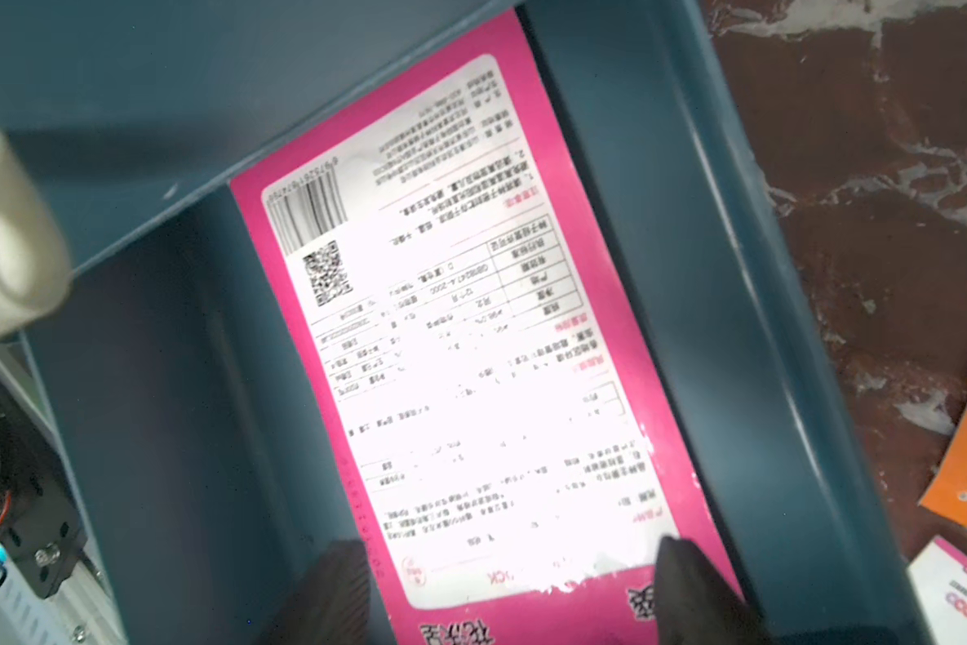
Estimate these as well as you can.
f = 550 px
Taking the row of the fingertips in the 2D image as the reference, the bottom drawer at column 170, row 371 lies above it.
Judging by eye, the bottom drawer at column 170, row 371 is 17.3 cm from the camera.
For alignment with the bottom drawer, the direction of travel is left.
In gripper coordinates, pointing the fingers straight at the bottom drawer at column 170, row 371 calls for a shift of 10.8 cm left and 2.1 cm down.
